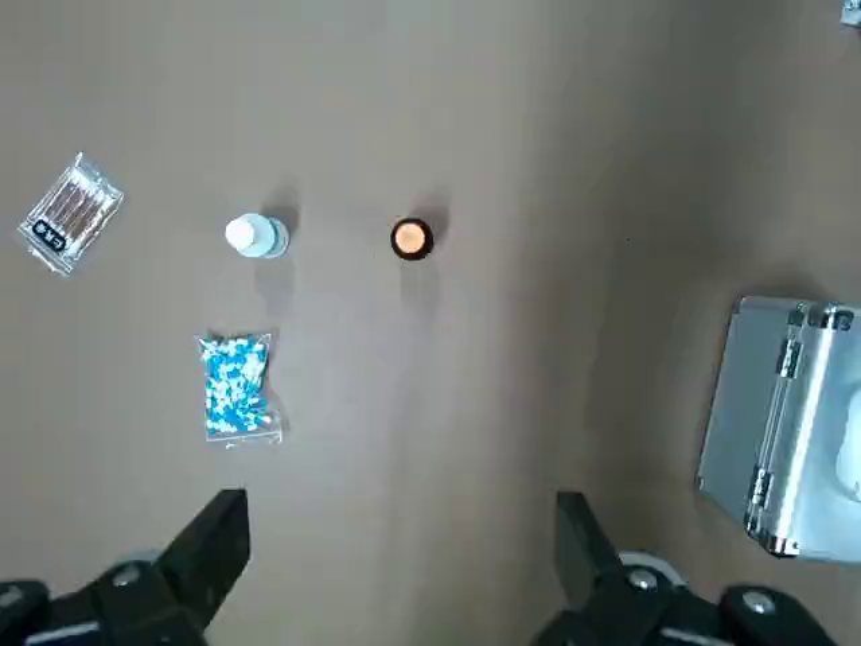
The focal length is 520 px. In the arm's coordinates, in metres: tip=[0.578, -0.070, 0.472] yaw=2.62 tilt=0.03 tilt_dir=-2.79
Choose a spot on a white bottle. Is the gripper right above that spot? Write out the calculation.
White bottle: at (258, 236)
Where the gripper would land: (424, 332)
Offset right in the picture ≈ -0.167 m
Offset up in the picture ≈ 0.110 m
Picture right, in the arm's axes = (cos(yaw), sin(yaw)) = (cos(2.62), sin(2.62)) = (-0.867, 0.498)
Picture up, in the arm's axes = (-sin(yaw), cos(yaw)) = (-0.498, -0.867)
Move = offset right * picture right + offset up * picture up = -0.167 * (-0.867, 0.498) + 0.110 * (-0.498, -0.867) = (0.090, -0.179) m
New position = tip + move = (0.578, -0.070) + (0.090, -0.179) = (0.668, -0.249) m
Distance to move = sqrt(0.090^2 + (-0.179)^2) = 0.200 m
Lined up (within 0.02 m)? 0.200 >= 0.02, so no
